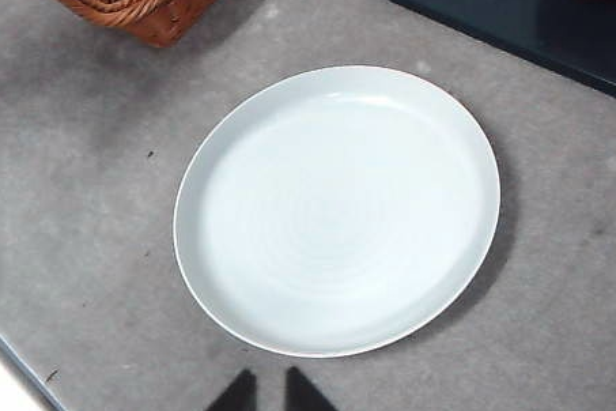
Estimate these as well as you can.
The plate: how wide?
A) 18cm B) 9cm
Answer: A
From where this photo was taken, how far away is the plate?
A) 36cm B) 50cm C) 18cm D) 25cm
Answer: A
